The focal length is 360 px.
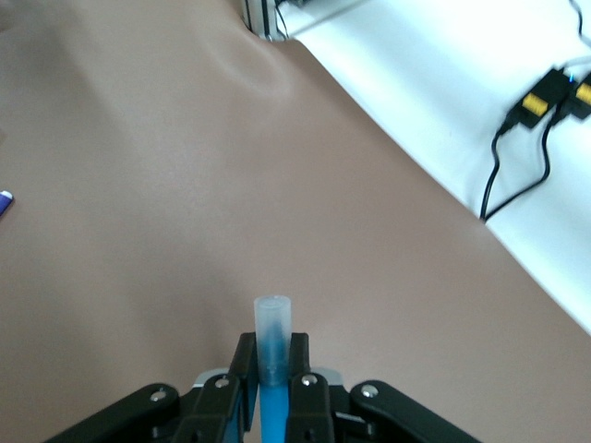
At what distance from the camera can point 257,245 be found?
0.455 meters

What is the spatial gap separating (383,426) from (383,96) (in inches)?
21.30

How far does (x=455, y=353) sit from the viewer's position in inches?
15.73

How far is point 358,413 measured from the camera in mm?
105

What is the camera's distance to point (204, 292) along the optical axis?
1.416 feet

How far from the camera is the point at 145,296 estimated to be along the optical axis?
430mm

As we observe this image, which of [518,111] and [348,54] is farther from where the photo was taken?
[348,54]

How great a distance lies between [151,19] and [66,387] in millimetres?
586

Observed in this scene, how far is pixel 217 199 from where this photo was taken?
0.481 m

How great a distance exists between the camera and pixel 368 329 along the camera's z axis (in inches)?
16.21

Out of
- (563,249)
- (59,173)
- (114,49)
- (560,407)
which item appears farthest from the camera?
(114,49)

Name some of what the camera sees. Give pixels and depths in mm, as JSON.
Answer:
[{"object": "blue marker", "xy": [274, 333], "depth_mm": 148}]

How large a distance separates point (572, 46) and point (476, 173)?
31.7 cm

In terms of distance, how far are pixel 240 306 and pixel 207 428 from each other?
34.3cm

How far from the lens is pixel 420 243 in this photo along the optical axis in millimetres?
453

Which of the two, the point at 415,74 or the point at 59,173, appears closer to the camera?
the point at 59,173

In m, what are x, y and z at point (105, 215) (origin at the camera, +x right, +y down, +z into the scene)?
(-0.256, -0.010, 0.473)

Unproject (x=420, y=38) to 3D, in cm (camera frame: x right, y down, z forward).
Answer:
(21.2, -31.8, 61.1)
